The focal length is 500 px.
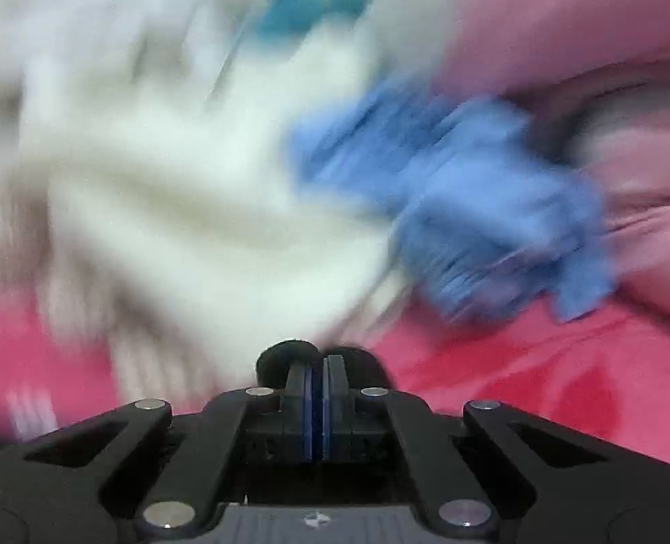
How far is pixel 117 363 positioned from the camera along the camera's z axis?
279 mm

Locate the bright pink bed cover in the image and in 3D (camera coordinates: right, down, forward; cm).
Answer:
[627,413], at (15.1, 7.4, 22.3)

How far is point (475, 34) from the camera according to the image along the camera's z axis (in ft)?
0.972

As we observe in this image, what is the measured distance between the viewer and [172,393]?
0.858ft

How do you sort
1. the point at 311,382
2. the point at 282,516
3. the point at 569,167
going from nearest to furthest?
the point at 282,516, the point at 311,382, the point at 569,167

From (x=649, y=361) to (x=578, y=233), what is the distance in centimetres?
9.3

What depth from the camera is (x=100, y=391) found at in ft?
0.859

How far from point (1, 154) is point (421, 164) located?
0.337 metres

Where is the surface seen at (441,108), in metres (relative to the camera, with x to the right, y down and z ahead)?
(0.075, -0.114, 0.337)

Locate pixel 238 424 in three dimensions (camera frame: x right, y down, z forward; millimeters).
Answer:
(-16, 26, 81)

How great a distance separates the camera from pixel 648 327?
265mm

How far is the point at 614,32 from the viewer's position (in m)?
0.252

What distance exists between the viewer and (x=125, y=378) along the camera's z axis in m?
0.270

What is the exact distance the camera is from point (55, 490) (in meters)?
0.057

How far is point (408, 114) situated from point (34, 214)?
0.289m

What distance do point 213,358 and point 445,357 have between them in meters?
0.127

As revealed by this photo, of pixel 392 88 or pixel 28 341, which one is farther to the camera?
pixel 392 88

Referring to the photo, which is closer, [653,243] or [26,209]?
[653,243]
